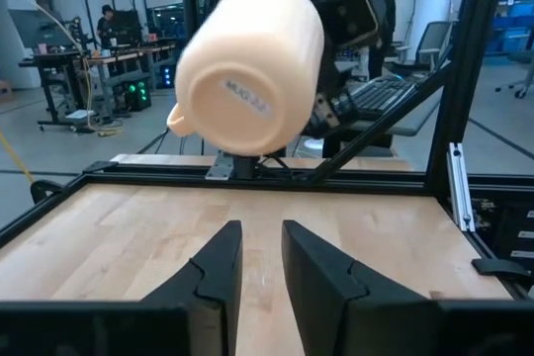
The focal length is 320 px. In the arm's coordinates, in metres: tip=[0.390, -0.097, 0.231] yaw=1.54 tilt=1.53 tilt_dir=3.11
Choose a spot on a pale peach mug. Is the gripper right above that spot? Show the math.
Pale peach mug: at (247, 68)
Going straight down, the gripper lands: below the picture
Offset right in the picture ~ -0.002 m
Offset up in the picture ~ 0.076 m
Picture right, in the arm's axes = (cos(yaw), sin(yaw)) = (cos(1.54), sin(1.54)) = (0.031, 1.000)
Picture up, in the arm's axes = (-sin(yaw), cos(yaw)) = (-1.000, 0.031)
Move = offset right * picture right + offset up * picture up = -0.002 * (0.031, 1.000) + 0.076 * (-1.000, 0.031) = (-0.076, 0.000) m
Target = tip + move = (0.390, -0.097) + (-0.076, 0.000) = (0.314, -0.097) m
Length of the move = sqrt((-0.076)**2 + 0.000**2) = 0.076 m
Lined up (within 0.02 m)? 0.076 >= 0.02, so no
